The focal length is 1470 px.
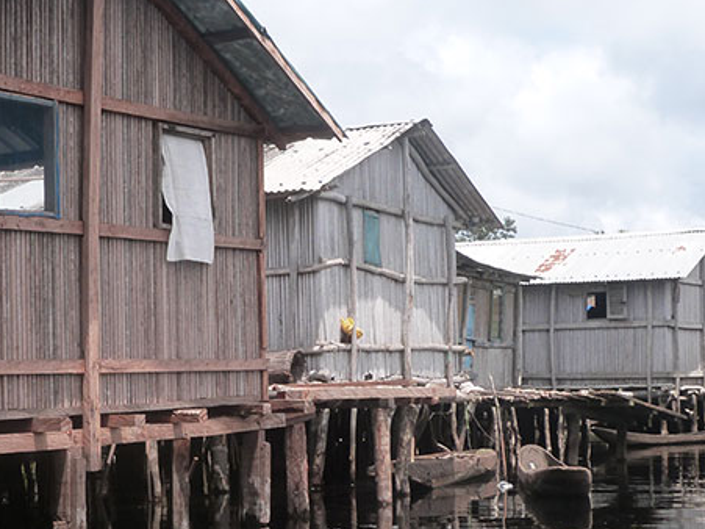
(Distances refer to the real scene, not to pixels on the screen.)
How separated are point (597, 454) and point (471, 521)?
18.7 m

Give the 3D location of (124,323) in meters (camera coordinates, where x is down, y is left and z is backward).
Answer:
(0.62, 2.43, -15.56)

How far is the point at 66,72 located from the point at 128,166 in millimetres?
1284

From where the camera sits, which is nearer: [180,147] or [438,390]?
[180,147]

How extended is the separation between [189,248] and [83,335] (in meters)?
1.95

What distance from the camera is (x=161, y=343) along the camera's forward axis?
636 inches

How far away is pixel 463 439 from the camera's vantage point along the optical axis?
29686 millimetres

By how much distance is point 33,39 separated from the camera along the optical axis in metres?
14.7

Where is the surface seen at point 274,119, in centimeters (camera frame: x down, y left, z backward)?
(-178, 97, -1821)

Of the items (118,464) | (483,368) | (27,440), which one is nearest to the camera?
(27,440)

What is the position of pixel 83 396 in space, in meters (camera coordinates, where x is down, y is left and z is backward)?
(1.36, 2.76, -14.94)

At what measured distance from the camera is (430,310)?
1130 inches

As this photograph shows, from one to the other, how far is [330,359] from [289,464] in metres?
4.73

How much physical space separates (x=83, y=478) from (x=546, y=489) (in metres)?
11.3

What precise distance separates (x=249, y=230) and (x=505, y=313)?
2001cm

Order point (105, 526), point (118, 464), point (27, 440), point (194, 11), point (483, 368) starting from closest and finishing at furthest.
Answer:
1. point (27, 440)
2. point (194, 11)
3. point (105, 526)
4. point (118, 464)
5. point (483, 368)

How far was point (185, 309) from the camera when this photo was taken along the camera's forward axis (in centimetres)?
1652

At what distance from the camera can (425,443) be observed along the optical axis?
31.1 meters

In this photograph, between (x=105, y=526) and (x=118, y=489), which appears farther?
(x=118, y=489)

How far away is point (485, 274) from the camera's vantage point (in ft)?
113

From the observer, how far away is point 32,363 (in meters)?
14.3

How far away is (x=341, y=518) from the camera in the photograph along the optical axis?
70.3 ft

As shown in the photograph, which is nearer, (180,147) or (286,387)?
(180,147)
